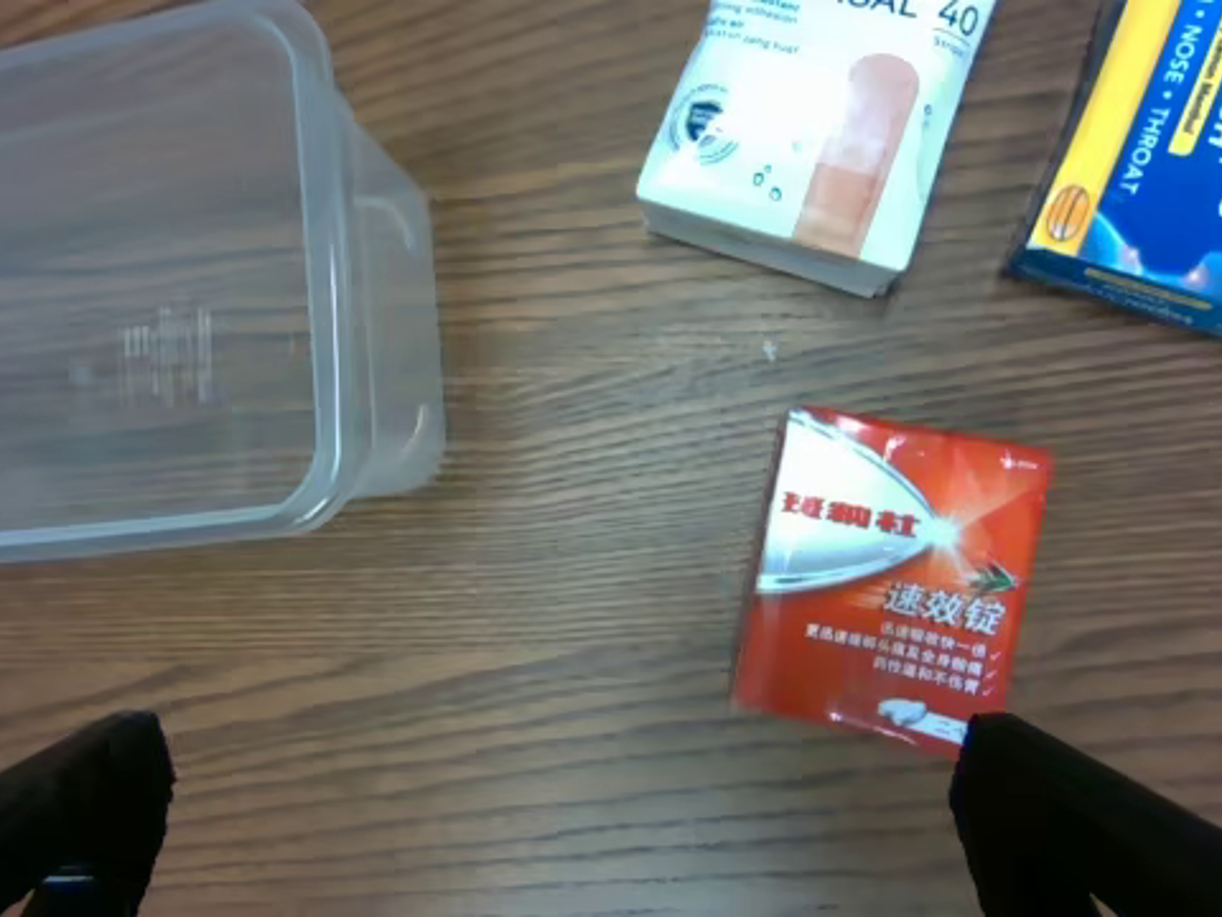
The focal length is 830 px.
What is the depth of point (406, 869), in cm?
28.8
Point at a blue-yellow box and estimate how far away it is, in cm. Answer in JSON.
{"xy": [1205, 199], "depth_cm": 20.8}
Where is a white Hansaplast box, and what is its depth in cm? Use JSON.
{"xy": [808, 118], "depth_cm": 22.7}
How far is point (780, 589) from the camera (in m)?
0.23
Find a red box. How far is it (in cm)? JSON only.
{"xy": [905, 510], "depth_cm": 22.6}
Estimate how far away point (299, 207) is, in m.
0.30
